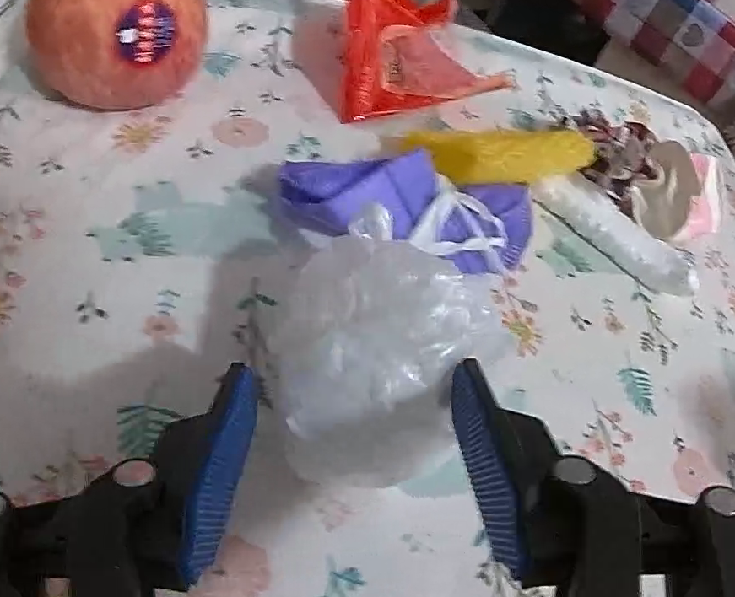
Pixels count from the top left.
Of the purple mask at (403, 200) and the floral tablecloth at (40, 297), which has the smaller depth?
The floral tablecloth, by the look of it.
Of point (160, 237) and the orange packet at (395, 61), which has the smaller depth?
Point (160, 237), by the look of it.
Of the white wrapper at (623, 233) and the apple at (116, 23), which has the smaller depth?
The apple, by the look of it.
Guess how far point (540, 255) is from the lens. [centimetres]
Estimated at 21.8 centimetres.
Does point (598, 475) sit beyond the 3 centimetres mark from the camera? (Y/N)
Y.
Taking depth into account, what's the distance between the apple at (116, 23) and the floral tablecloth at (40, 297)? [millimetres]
My estimate is 99 millimetres.
